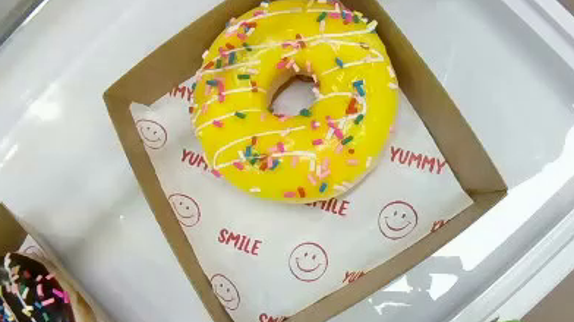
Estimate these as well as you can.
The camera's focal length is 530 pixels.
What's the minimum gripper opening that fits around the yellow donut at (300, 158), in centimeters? 8.7 cm.
